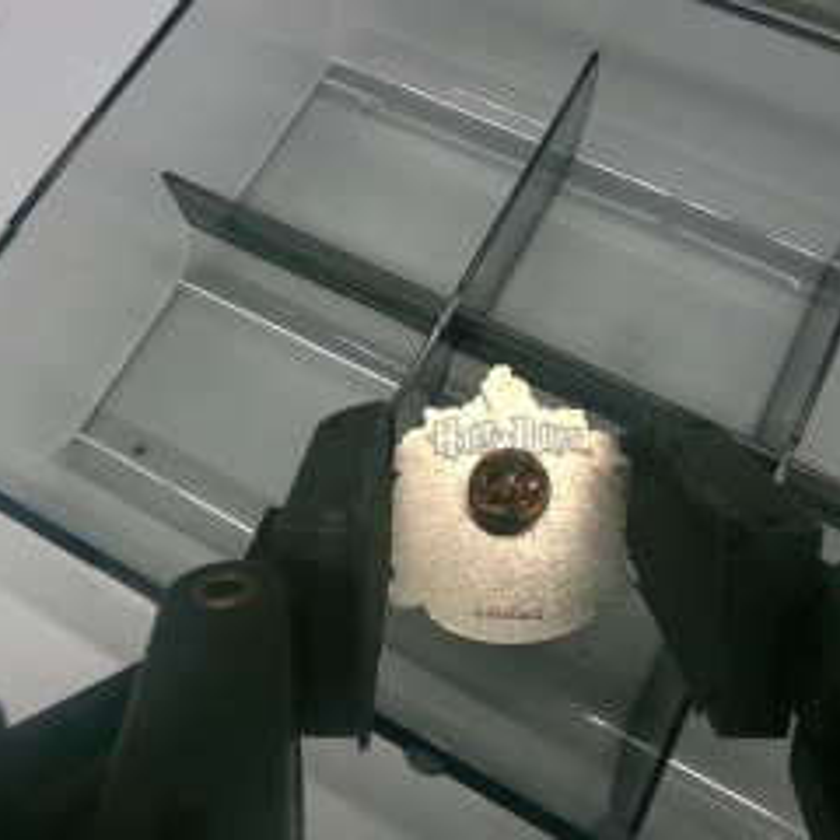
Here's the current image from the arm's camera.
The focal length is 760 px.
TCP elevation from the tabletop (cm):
3.1
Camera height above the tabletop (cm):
14.0
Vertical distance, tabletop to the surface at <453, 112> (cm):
0.0
